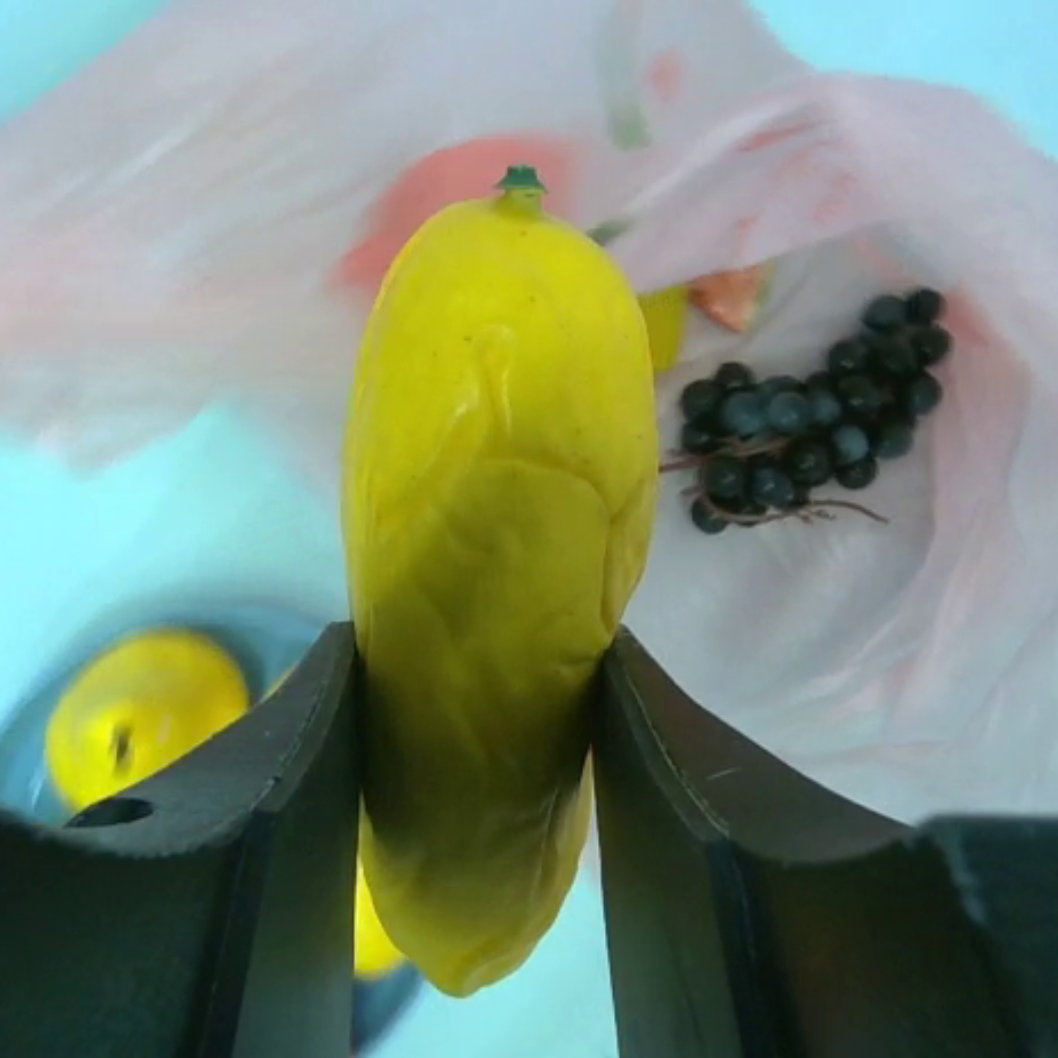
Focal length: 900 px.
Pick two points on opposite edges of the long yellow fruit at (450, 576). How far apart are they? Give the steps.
Real size ≈ 3.9 cm
Opposite edges: (347, 564), (628, 598)
Size in pixels = √((628 - 347)² + (598 - 564)²) = 283 px
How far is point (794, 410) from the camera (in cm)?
36.0
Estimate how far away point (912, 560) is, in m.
0.398
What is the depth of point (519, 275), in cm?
10.9
